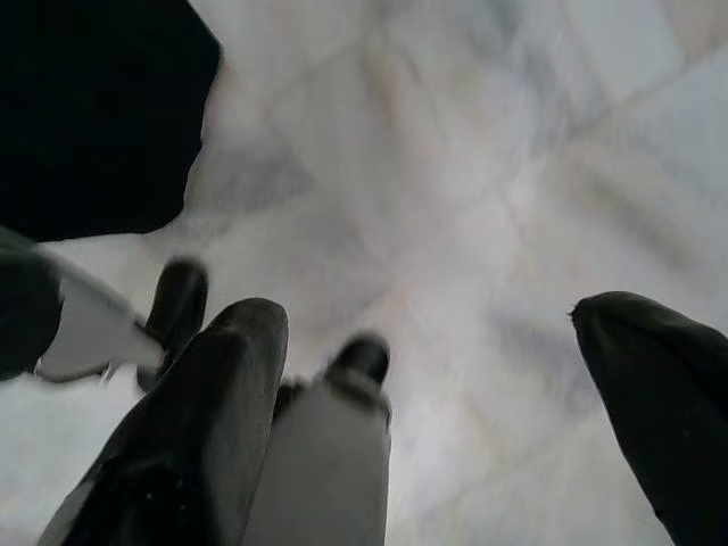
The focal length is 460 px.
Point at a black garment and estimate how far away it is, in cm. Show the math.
Position in the image: (658, 364)
Edges: (650, 300), (650, 502)
Apparent span = 502 - 300 = 202 px
Real span ~ 3.4 cm
Distance from the camera = focal length * real span / apparent span = 460 * 3.4 / 202 = 7.7 cm
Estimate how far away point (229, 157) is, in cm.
64.5
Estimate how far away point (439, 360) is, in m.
0.622
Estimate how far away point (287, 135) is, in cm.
64.2
